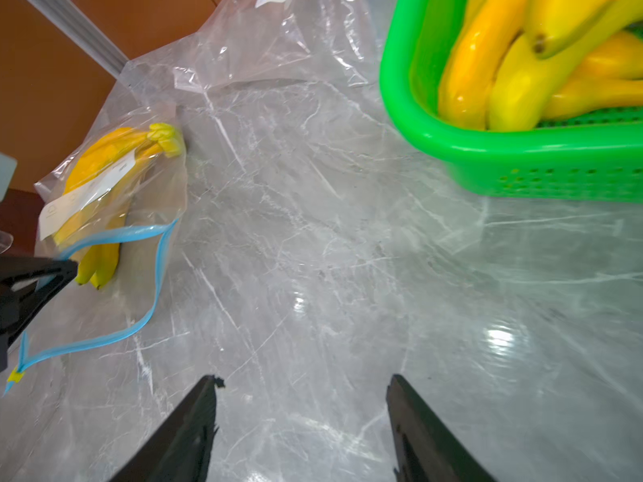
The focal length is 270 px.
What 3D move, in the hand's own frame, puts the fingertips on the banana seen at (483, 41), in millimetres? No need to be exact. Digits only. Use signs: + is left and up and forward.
[-114, 114, 143]
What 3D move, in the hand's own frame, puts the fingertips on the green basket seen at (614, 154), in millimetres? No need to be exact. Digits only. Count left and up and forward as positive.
[-108, 69, 34]
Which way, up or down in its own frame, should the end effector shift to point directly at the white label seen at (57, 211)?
down
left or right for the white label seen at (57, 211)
left
